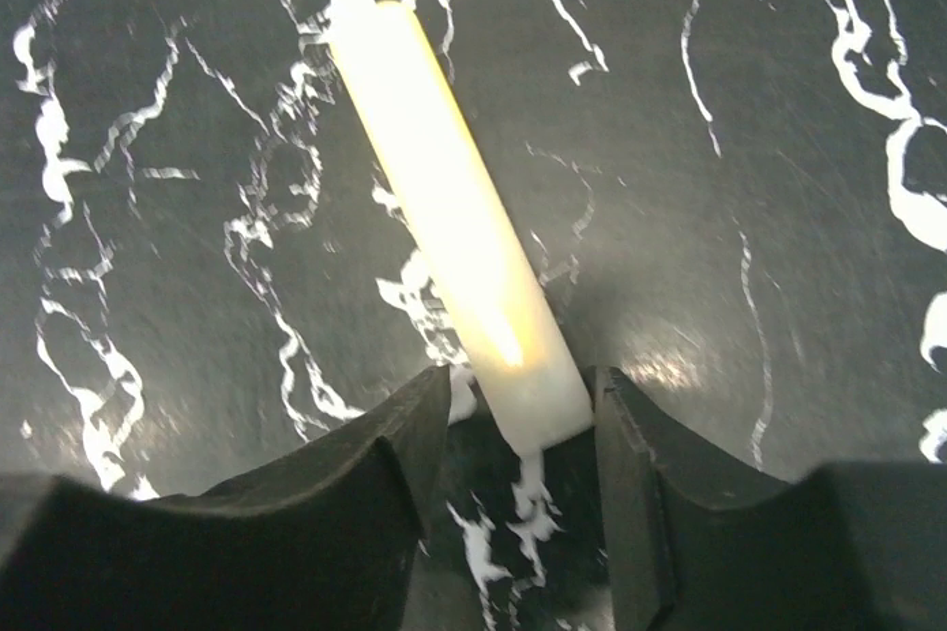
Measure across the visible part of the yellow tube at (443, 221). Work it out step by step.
Physical span ≈ 2.4 cm
Endpoints: (413, 235), (498, 197)
Span in the image = sqrt((498 - 413)^2 + (235 - 197)^2) = 93 px
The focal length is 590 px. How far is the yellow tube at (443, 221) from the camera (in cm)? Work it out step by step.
Distance = focal length * physical span / span in the image = 590 * 2.4 / 93 = 15.2 cm
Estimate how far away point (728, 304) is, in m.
0.156
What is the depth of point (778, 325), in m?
0.156
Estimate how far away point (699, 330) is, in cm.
15.6
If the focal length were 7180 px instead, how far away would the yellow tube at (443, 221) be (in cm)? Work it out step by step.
Distance = focal length * physical span / span in the image = 7180 * 2.4 / 93 = 185.3 cm
